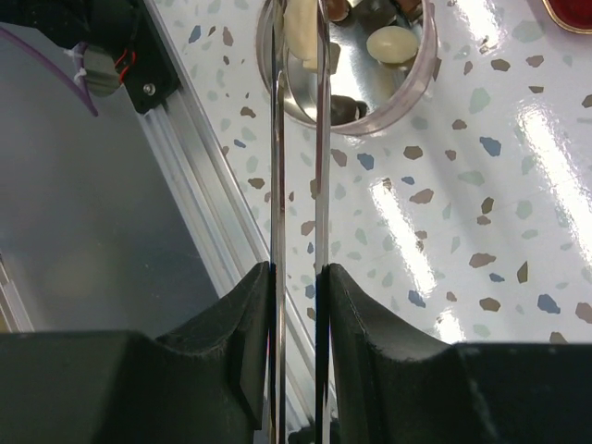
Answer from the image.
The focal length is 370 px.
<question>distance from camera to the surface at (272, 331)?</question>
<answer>From the viewpoint of this photo, the surface at (272, 331) is 0.133 metres away.</answer>
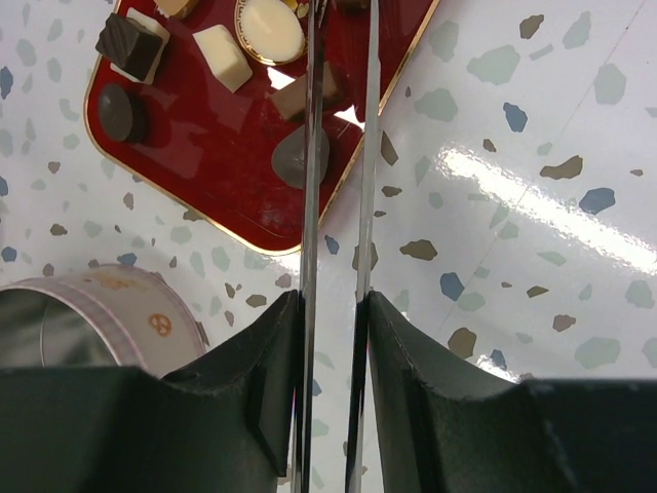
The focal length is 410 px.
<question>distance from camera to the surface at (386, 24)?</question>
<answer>From the viewpoint of this photo, the surface at (386, 24) is 0.209 metres away.</answer>
